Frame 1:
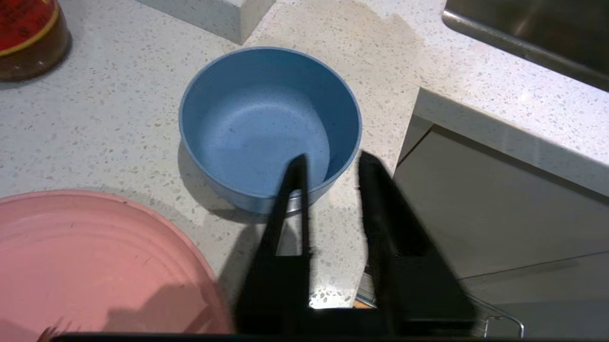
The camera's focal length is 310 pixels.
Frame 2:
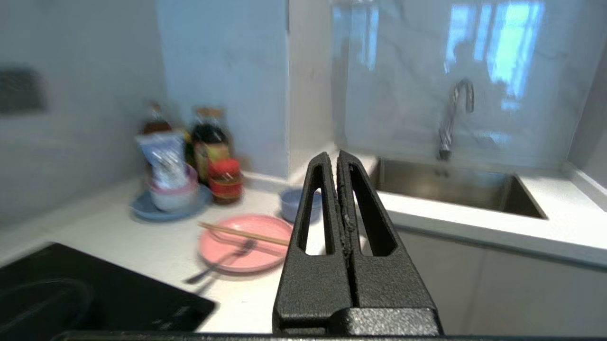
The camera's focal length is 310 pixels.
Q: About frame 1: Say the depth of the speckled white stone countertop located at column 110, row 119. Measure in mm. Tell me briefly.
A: That's 243 mm.
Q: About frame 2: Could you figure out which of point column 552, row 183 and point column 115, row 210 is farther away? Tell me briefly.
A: I'd go with point column 552, row 183.
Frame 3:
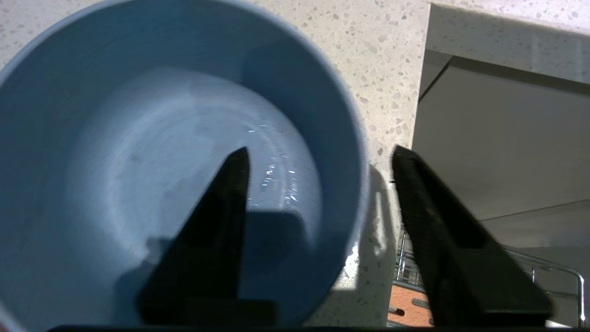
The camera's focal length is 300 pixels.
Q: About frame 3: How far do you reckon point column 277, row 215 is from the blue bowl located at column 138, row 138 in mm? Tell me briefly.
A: 79 mm
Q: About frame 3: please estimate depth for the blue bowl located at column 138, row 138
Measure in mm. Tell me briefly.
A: Estimated at 149 mm.
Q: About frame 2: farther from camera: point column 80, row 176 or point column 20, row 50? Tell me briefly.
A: Point column 80, row 176 is farther.
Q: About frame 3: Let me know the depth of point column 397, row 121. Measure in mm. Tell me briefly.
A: The depth is 159 mm.
